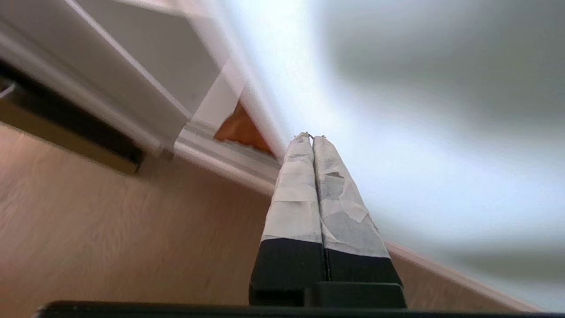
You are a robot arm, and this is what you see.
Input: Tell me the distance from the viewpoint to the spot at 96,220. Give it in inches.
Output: Approximately 34.5 in.
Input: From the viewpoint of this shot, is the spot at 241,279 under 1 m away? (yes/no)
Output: Yes.
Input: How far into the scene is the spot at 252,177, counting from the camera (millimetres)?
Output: Approximately 753 mm.
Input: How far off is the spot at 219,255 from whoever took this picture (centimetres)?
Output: Approximately 76.8 cm.
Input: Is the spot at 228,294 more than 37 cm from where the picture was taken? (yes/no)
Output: Yes.
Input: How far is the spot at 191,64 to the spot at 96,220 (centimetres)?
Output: Approximately 57.2 cm.
